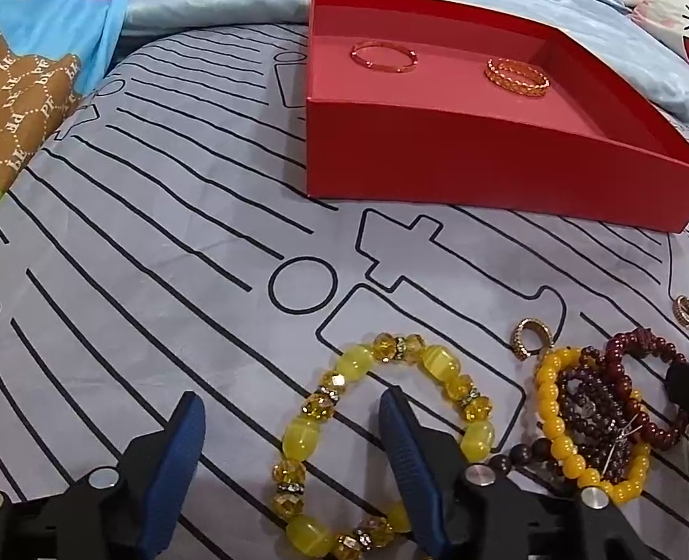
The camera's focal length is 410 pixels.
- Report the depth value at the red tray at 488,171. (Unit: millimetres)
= 167
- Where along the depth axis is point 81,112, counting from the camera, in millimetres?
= 231
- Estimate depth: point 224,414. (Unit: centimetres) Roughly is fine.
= 12
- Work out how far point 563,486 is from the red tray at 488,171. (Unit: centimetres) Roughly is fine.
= 13
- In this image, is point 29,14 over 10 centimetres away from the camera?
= yes
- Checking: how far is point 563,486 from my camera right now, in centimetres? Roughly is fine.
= 11
